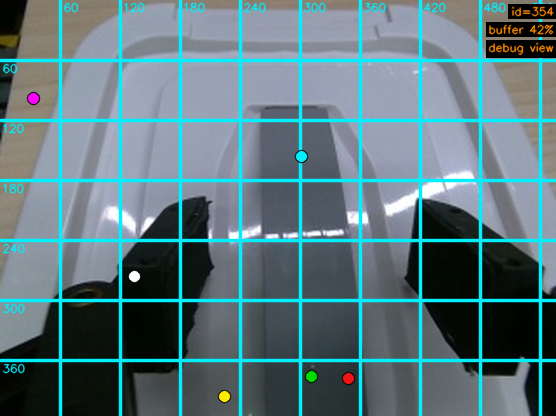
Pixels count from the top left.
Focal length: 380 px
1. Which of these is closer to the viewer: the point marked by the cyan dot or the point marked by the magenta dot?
point marked by the cyan dot
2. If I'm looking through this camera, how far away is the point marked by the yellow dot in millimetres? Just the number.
105
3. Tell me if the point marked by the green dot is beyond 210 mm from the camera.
no
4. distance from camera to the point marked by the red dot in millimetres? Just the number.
93
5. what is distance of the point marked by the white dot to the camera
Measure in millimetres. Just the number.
67
